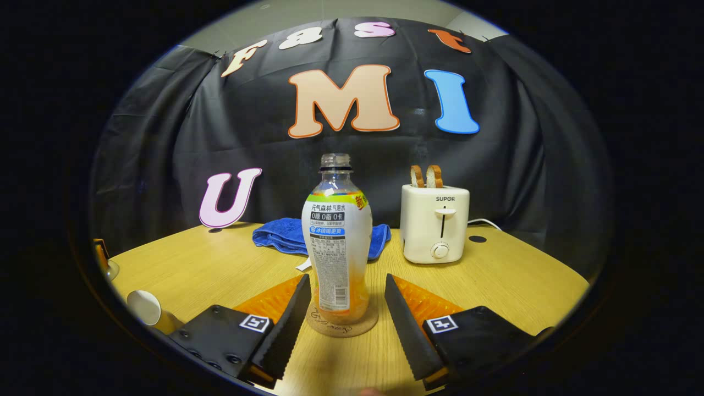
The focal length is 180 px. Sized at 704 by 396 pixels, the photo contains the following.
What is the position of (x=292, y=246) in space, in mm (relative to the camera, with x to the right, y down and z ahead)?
(-149, 125, 407)

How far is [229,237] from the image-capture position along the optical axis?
47.5cm

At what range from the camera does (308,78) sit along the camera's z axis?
19.52 inches

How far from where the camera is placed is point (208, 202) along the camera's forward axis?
60.5 cm

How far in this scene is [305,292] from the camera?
0.424 ft

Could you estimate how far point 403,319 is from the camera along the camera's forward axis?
0.288 ft

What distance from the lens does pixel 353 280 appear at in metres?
0.161

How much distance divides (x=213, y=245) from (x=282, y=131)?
1.713ft

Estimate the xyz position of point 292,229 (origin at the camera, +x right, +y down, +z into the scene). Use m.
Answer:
(-0.177, 0.092, 0.498)

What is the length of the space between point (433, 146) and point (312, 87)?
0.495 meters

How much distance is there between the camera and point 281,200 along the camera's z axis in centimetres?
68.5

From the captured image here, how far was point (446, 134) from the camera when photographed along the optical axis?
1.684 feet

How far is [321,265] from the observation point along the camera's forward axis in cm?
15.6

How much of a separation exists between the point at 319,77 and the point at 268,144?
0.363m

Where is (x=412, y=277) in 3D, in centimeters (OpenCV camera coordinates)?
(11.5, 16.2, 29.5)

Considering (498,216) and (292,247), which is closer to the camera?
(292,247)

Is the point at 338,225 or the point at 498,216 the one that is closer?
the point at 338,225

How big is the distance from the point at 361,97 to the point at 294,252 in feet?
1.909

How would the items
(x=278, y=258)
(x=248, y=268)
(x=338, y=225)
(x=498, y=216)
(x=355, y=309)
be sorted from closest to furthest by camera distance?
(x=338, y=225) → (x=355, y=309) → (x=248, y=268) → (x=278, y=258) → (x=498, y=216)

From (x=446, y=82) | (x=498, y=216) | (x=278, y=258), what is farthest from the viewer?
(x=498, y=216)

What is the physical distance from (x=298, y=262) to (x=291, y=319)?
0.300m

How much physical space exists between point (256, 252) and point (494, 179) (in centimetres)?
83.9

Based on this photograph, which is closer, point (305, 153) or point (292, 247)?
point (292, 247)
